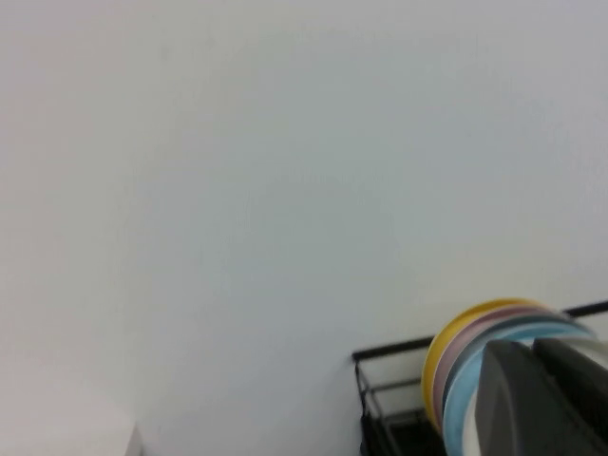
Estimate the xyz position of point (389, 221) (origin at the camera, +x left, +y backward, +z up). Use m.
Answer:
(-0.101, -0.647, 0.016)

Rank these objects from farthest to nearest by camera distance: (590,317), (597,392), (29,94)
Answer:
(590,317), (29,94), (597,392)

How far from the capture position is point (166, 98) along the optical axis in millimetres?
573

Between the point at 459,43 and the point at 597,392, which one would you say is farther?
the point at 459,43

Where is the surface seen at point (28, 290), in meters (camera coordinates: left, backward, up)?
(0.287, -0.611, -0.058)

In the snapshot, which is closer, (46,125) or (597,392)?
(597,392)

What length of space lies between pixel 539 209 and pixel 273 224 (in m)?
0.310

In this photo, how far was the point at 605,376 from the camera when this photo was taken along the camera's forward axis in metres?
0.096

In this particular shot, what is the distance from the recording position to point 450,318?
0.694 metres

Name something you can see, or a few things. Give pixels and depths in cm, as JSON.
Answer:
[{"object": "rack", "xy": [389, 351], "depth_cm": 70.1}]

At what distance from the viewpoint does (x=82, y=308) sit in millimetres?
626

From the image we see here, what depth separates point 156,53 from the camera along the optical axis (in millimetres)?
561

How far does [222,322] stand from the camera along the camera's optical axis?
0.653m

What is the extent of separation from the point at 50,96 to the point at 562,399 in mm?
570

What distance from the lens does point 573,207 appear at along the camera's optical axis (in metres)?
0.675

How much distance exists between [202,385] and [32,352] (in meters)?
0.188

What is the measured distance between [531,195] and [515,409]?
626mm

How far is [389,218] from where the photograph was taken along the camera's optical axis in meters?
0.645
